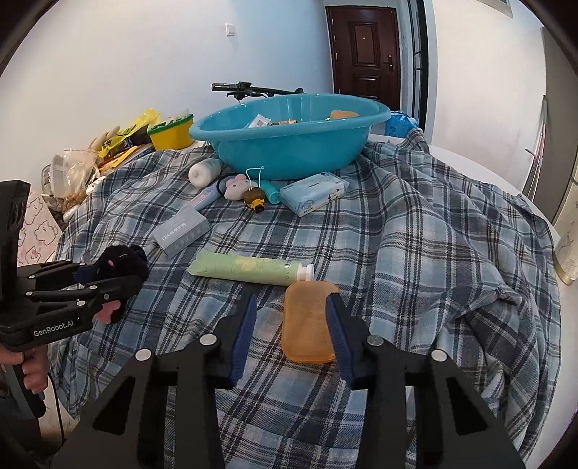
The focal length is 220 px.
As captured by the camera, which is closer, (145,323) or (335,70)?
(145,323)

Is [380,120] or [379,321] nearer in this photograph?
[379,321]

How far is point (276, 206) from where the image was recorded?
272mm

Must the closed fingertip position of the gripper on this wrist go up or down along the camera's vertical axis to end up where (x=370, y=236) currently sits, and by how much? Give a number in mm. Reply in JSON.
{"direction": "up", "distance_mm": 42}

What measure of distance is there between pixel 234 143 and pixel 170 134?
408 mm

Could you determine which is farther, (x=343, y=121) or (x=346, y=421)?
(x=343, y=121)

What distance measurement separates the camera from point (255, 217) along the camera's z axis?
262 mm

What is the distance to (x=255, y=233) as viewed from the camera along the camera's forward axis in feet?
0.78

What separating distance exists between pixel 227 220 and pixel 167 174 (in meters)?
0.25

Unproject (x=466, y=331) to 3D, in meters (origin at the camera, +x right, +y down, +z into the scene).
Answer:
(0.142, 0.072, 0.123)

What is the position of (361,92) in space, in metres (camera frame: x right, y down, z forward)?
(1.282, -2.593, 3.088)

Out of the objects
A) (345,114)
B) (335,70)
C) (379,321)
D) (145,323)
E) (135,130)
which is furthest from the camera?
(335,70)

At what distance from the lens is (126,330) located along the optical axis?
16.0cm

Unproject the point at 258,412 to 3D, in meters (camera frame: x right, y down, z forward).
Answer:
(-0.019, 0.111, 0.112)

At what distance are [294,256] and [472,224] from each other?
8.04 inches

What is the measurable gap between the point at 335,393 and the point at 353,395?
1.1 cm

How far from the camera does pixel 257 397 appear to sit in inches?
4.73

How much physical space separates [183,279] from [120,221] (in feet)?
0.60

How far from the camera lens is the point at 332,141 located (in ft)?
0.83

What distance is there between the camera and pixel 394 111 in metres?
2.26

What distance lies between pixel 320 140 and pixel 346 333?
229mm

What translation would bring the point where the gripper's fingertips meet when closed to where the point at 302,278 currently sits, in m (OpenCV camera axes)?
(0.010, -0.008, 0.041)

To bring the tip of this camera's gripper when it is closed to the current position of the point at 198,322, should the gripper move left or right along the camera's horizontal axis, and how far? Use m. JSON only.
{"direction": "left", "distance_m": 0.073}

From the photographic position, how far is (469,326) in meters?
0.12

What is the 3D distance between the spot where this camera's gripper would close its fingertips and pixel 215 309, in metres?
0.08

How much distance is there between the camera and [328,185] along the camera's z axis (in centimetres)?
25.6

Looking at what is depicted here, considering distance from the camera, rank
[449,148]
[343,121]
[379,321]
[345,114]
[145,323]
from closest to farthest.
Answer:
[379,321] < [145,323] < [343,121] < [345,114] < [449,148]
